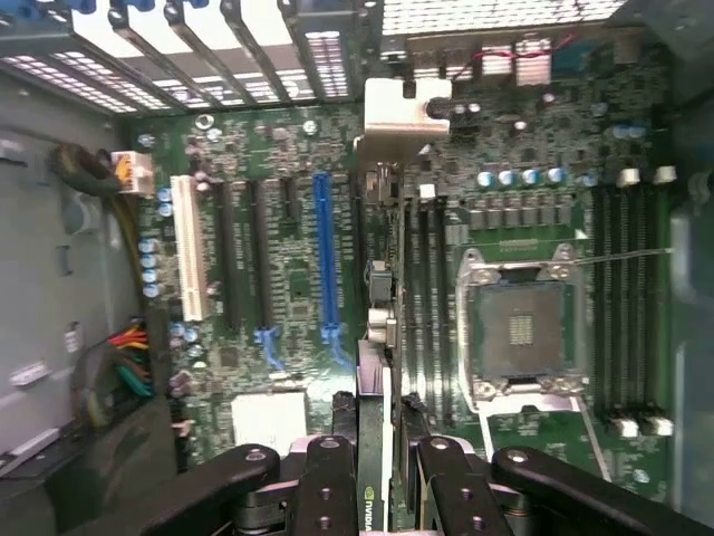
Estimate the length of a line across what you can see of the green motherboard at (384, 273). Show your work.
Actual size ≈ 31.3 cm
Edge pixels: (153, 273), (667, 273)
Size in pixels = 667 − 153 = 514 px
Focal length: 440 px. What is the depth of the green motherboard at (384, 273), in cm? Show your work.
Depth = focal length × actual size ÷ size in pixels = 440 × 31.3 ÷ 514 = 26.8 cm
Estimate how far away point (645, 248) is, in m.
0.26
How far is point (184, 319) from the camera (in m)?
0.27
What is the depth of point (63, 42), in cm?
16.1
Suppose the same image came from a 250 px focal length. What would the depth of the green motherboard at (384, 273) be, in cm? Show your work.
Depth = focal length × actual size ÷ size in pixels = 250 × 31.3 ÷ 514 = 15.2 cm
